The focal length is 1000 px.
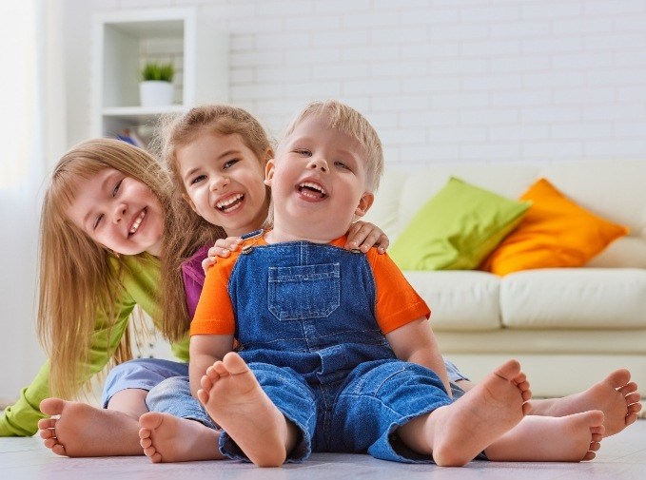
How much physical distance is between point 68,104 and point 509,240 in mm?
2804

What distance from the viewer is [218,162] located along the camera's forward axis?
2.13 metres

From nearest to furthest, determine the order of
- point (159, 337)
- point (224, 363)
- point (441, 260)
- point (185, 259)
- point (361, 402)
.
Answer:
point (224, 363)
point (361, 402)
point (185, 259)
point (441, 260)
point (159, 337)

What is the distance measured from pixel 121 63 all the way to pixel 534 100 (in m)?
2.25

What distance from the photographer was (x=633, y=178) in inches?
173

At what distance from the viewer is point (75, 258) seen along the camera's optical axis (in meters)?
2.31

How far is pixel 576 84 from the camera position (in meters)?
5.22

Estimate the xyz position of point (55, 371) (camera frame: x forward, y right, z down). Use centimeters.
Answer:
(229, -61, 30)

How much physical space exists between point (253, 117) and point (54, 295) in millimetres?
608

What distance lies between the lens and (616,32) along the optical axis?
517 centimetres

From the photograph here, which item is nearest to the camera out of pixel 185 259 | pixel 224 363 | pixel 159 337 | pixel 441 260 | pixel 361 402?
pixel 224 363

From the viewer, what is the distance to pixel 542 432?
1653mm

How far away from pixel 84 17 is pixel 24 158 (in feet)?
4.69

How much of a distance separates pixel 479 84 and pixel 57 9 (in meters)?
2.21

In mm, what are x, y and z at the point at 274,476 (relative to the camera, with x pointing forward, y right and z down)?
(1438, -69, 339)

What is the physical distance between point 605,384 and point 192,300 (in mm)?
858

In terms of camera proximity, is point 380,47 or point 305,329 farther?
point 380,47

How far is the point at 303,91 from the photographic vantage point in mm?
5582

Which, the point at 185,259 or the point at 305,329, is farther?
the point at 185,259

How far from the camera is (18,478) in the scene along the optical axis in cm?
149

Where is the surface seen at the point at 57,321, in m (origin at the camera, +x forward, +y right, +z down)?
(2.28, -0.60, 0.19)

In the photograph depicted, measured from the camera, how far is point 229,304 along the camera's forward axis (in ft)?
6.05

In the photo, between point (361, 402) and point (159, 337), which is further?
point (159, 337)
